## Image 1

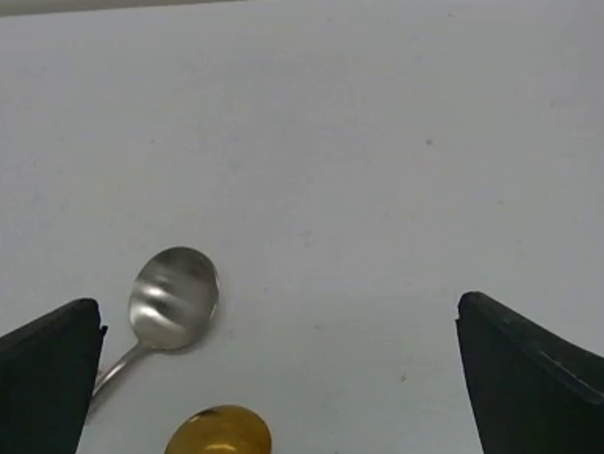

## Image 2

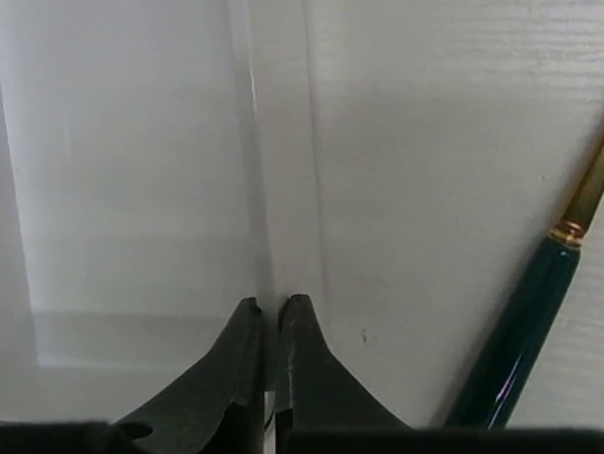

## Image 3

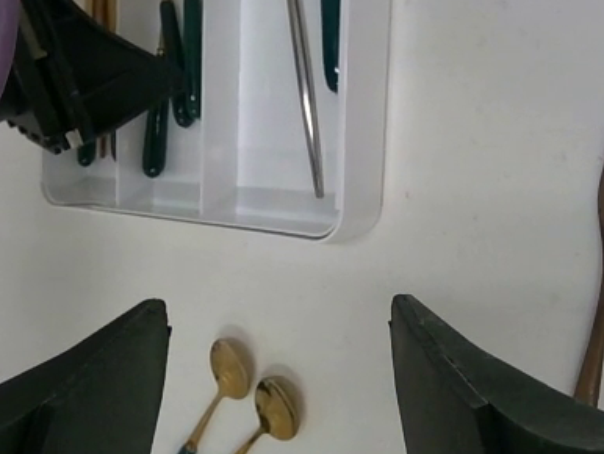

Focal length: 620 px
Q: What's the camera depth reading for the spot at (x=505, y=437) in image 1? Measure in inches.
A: 4.5
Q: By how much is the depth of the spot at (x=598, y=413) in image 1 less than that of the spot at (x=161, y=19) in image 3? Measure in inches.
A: 13.0
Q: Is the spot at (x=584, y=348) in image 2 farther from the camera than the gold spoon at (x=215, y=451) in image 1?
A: no
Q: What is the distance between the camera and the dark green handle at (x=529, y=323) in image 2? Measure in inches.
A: 6.1
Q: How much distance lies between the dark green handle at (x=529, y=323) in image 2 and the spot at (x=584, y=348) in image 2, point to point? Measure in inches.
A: 0.7
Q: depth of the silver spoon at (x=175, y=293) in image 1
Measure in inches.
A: 11.6
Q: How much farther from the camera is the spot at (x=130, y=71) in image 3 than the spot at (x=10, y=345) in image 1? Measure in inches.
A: 9.3
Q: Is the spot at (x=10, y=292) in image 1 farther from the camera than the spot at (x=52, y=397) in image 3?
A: yes
